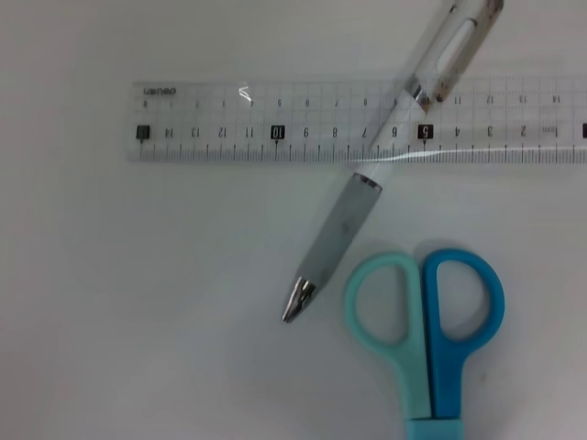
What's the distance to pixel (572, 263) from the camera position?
7.4 inches

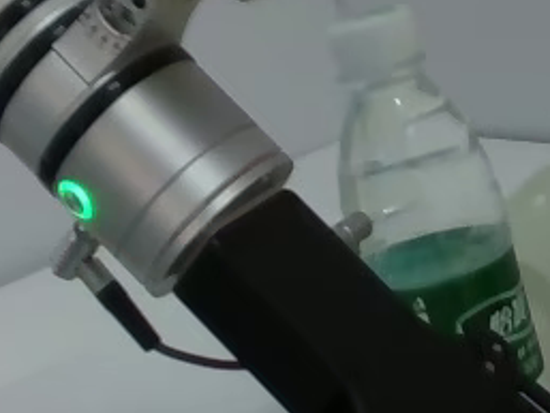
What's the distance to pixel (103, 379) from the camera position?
27.8 inches

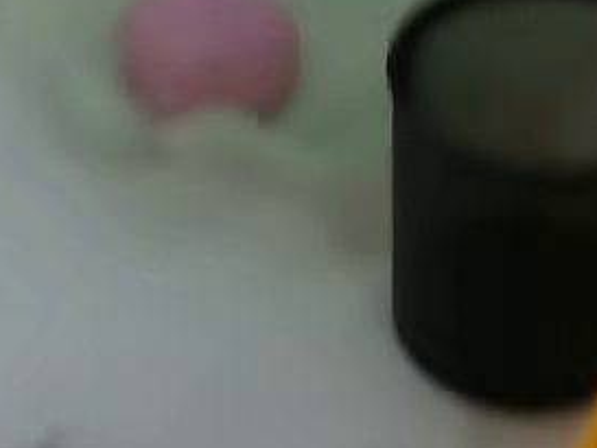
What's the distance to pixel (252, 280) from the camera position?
16.7 inches

